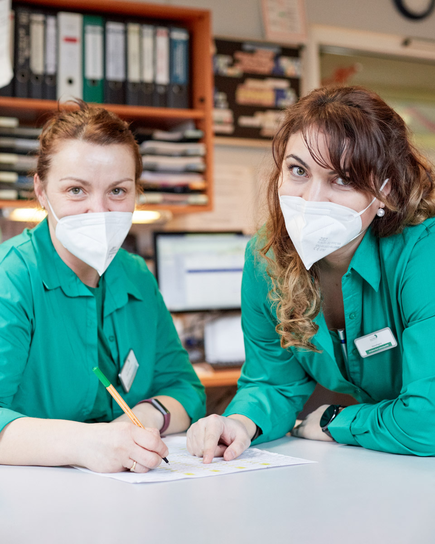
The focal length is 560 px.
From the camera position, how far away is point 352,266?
3.64 feet

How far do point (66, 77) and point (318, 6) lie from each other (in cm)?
147

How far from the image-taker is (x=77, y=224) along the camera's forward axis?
1191 millimetres

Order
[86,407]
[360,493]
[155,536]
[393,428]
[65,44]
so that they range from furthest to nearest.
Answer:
[65,44] > [86,407] > [393,428] > [360,493] > [155,536]

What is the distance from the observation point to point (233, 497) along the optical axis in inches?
29.5

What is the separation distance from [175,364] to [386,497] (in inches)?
27.9

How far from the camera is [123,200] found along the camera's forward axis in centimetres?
124

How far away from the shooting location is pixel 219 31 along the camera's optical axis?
2.76m

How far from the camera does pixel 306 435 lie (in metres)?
1.15

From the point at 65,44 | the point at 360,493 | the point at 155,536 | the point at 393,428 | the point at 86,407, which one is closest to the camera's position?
the point at 155,536

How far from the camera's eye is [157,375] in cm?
136

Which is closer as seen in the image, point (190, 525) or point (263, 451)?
point (190, 525)

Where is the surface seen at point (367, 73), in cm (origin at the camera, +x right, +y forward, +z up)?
(83, 311, 110)

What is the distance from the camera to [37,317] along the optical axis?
1.13 metres

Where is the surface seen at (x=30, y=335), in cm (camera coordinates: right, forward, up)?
(-37, 111, -13)

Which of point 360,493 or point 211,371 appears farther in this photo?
point 211,371

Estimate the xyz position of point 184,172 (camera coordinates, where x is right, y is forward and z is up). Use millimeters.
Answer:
(-141, 2367, 418)

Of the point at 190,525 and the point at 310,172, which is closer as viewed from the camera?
the point at 190,525

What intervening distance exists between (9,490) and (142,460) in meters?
0.19

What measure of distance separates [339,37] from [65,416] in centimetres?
257

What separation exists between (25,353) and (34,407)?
0.15 m

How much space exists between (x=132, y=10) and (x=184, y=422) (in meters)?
1.76

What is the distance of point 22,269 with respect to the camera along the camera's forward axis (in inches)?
44.4
